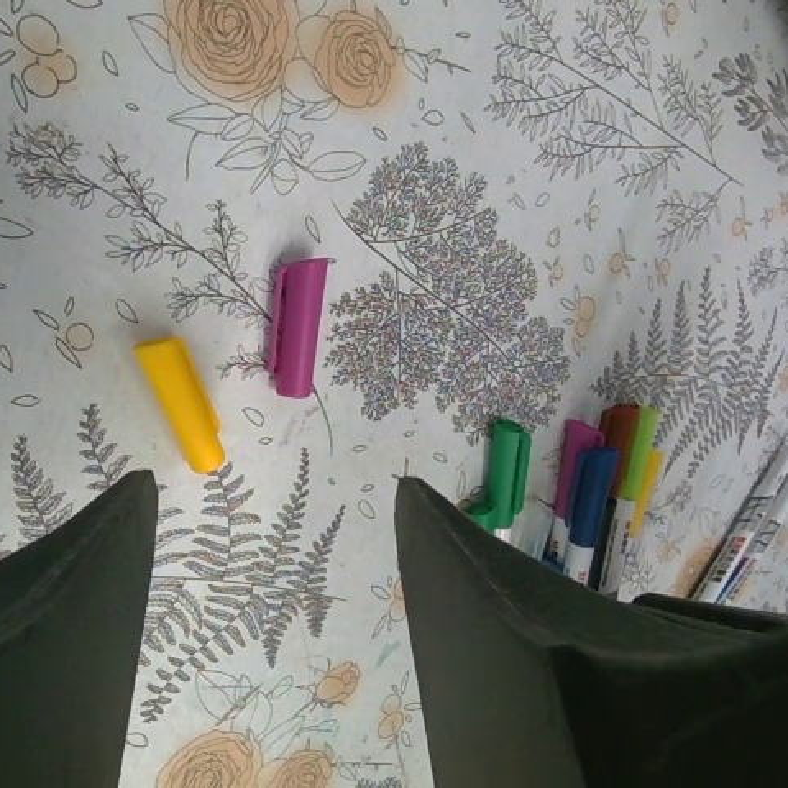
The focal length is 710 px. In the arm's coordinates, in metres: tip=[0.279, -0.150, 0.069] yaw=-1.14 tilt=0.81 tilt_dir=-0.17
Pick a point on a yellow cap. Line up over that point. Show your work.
Yellow cap: at (179, 404)
Spot straight below the gripper: (181, 429)
Error right in the picture ≈ 0.000 m
Error up in the picture ≈ 0.007 m
Picture right, in the arm's axes = (cos(yaw), sin(yaw)) = (cos(-1.14), sin(-1.14)) = (0.418, -0.909)
Picture up, in the arm's axes = (-sin(yaw), cos(yaw)) = (0.909, 0.418)
Move = error right × picture right + error up × picture up = 0.000 × (0.418, -0.909) + 0.007 × (0.909, 0.418) = (0.006, 0.003) m
New position = tip + move = (0.279, -0.150) + (0.006, 0.003) = (0.285, -0.147) m
Length of the move = √(0.006² + 0.003²) = 0.007 m
Lined up before the move (within 0.02 m)? 0.007 < 0.02, so yes
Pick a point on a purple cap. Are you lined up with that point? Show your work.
Purple cap: at (299, 327)
Spot straight below the gripper: (181, 429)
Error right in the picture ≈ 0.037 m
Error up in the picture ≈ 0.026 m
Picture right, in the arm's axes = (cos(yaw), sin(yaw)) = (cos(-1.14), sin(-1.14)) = (0.418, -0.909)
Picture up, in the arm's axes = (-sin(yaw), cos(yaw)) = (0.909, 0.418)
Move = error right × picture right + error up × picture up = 0.037 × (0.418, -0.909) + 0.026 × (0.909, 0.418) = (0.039, -0.023) m
New position = tip + move = (0.279, -0.150) + (0.039, -0.023) = (0.318, -0.173) m
Length of the move = √(0.039² + (-0.023)²) = 0.045 m
Lined up (within 0.02 m)? 0.045 ≥ 0.02, so no
